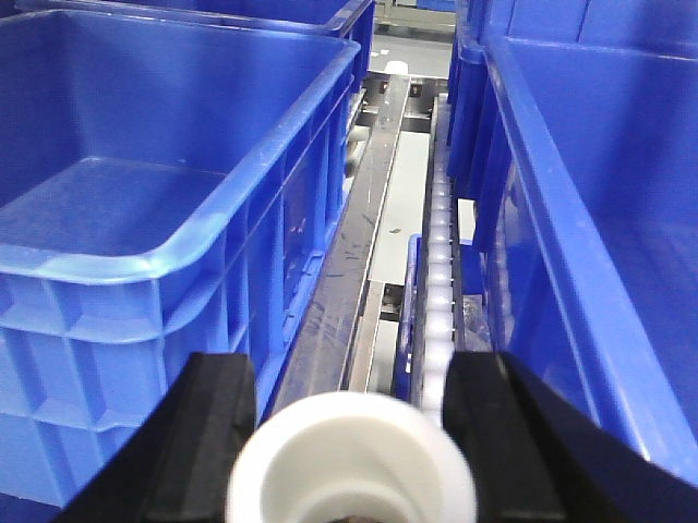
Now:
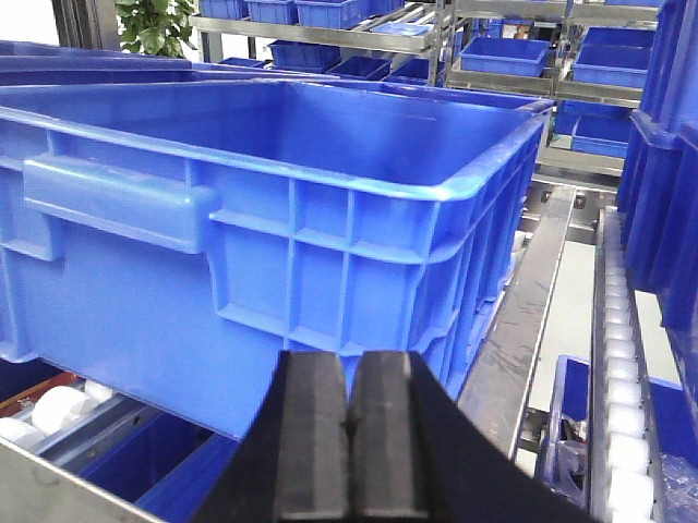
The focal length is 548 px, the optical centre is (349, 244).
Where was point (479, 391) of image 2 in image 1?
[300, 372]
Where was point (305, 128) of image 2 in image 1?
[99, 66]
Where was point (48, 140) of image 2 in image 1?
out of view
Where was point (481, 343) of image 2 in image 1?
[306, 309]
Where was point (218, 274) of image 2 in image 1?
out of view
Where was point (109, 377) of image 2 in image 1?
out of view
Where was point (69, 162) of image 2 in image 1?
out of view
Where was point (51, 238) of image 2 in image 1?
out of view
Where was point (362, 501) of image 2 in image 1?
out of view
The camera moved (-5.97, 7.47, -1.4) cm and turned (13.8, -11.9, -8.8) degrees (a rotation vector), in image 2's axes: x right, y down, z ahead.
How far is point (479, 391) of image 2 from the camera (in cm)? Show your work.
Match in image 1: (300, 372)
Lens distortion: small
With the camera's turn undone = (300, 372) rotated by (-13.8, 11.9, 8.8) degrees = (383, 521)
Disparity in y = 521 − 391 = 130 px
Pixels from centre = 521 − 244 = 277 px
Depth = (focal length × move down − pixels from centre × move ahead) ÷ disparity = (548 × 7.47 − 277 × (-1.4)) ÷ 130 = (4093.56 − (-387.8)) ÷ 130 = 4481.36 ÷ 130 = 34.5 cm
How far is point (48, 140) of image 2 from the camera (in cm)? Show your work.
Match in image 1: out of view, so can't triangulate
Depth ≈ 27.7 cm
